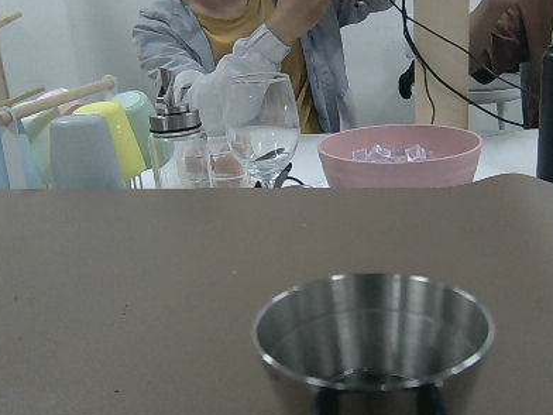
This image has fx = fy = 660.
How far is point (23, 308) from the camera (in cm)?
40.0
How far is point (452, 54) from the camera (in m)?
1.12
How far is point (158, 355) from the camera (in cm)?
34.3
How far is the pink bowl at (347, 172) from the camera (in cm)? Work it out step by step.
True size ≈ 17.8 cm
Edges: (319, 155), (478, 155)
Apparent size = 478 - 319 = 159 px
Distance = focal length · true size / apparent size = 660 · 17.8 / 159 = 73.9 cm
